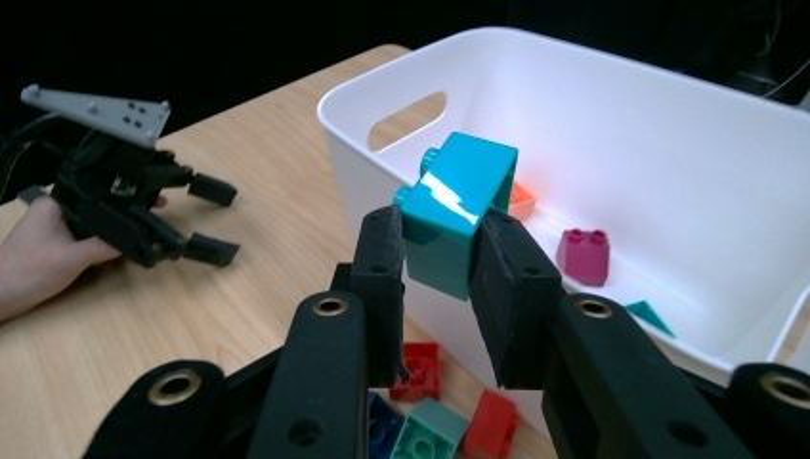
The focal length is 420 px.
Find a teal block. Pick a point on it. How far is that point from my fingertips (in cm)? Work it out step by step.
Where the fingertips would meet: at (436, 253), depth ≈ 11.2 cm
Teal block: at (463, 186), depth ≈ 11.0 cm
Forward = object depth − fingertip depth = 11.0 − 11.2 = -0.2 cm
Right of the fingertips ≈ 0.7 cm
Down from the fingertips ≈ -1.8 cm
Straight-line distance = √(forward² + right² + down²) = √((-0.2)² + 0.7² + (-1.8)²) = 1.9 cm
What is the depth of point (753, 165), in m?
0.239
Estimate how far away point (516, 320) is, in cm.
7.5
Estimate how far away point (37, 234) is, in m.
0.309
